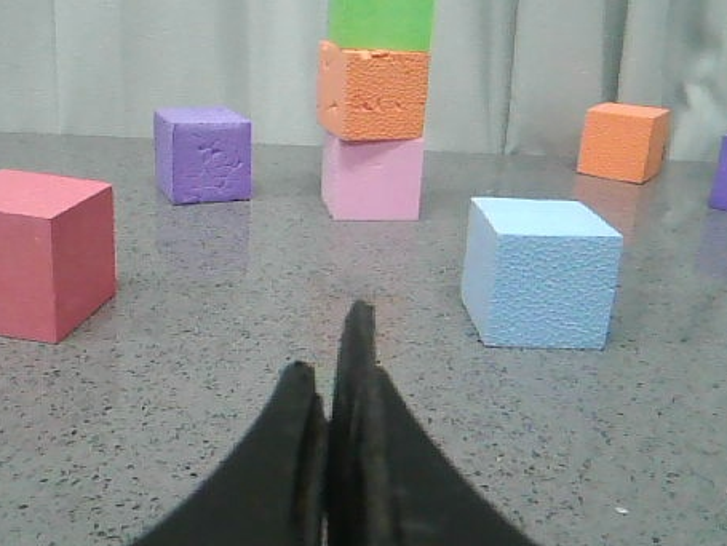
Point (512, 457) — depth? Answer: 29.9cm
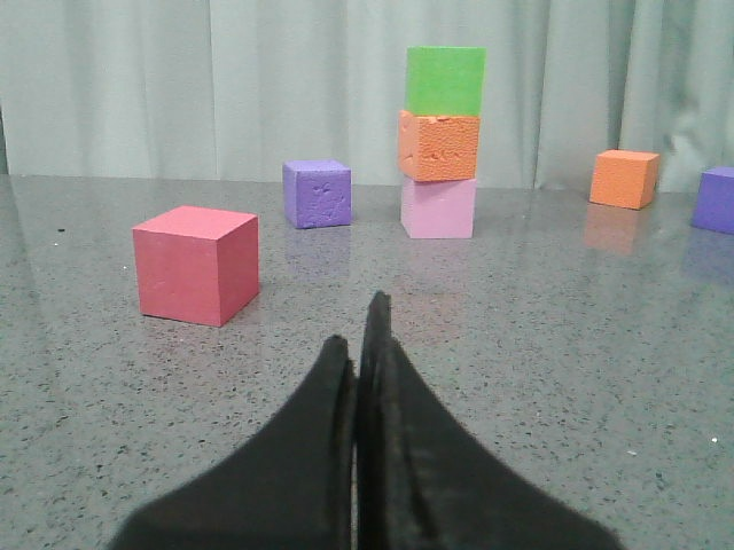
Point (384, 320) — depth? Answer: 11.8cm
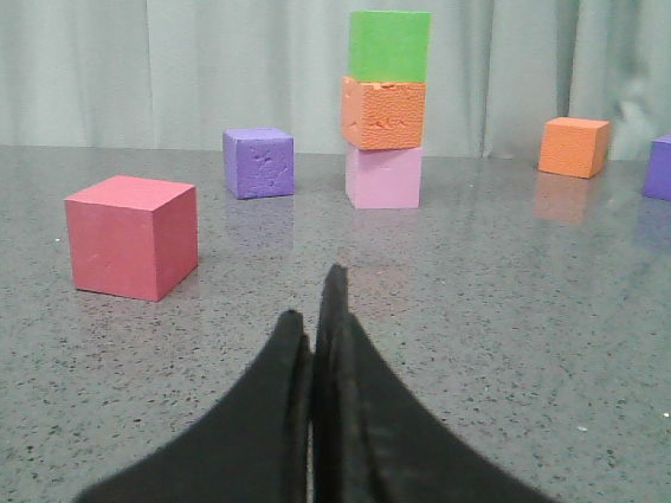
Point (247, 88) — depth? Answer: 75.5cm
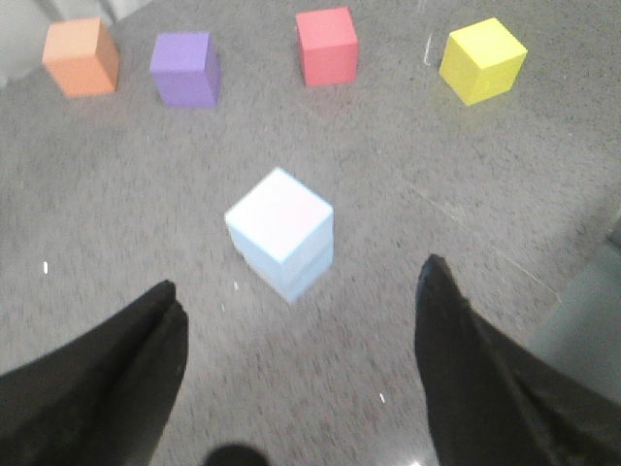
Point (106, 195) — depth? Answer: 50.9cm
